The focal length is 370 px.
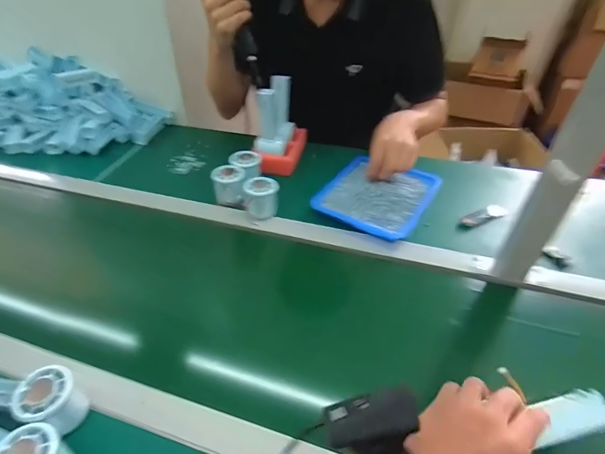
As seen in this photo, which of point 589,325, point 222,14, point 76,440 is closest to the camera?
point 76,440

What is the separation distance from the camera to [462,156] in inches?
65.57

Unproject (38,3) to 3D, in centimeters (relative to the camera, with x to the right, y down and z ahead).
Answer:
(-80.4, -67.8, 106.1)

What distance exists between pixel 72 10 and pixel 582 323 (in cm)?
157.9

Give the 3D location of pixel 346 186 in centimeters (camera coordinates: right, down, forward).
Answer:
(8.3, -7.9, 73.1)

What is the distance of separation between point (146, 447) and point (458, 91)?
228.7cm

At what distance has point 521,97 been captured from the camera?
6.534 ft

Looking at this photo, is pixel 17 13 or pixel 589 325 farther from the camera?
pixel 17 13

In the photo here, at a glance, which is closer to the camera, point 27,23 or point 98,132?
point 98,132

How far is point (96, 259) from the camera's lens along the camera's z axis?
1.320 m

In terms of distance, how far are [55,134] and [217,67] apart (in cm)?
48.8

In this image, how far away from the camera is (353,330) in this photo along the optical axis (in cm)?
115.6

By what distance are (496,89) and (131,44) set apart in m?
1.825

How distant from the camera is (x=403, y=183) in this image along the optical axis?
28.65 inches

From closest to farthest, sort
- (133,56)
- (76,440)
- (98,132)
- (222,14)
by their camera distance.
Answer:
(76,440)
(222,14)
(98,132)
(133,56)

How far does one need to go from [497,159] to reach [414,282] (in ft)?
2.717

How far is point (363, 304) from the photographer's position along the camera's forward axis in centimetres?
113.2

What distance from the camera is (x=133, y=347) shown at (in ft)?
4.791

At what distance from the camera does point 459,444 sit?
0.305 meters

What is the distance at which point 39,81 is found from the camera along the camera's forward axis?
89.3 cm

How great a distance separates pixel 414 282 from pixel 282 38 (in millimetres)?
709

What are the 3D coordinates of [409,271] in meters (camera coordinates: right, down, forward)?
(0.294, 0.122, 1.060)

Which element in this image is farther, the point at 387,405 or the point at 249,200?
the point at 249,200
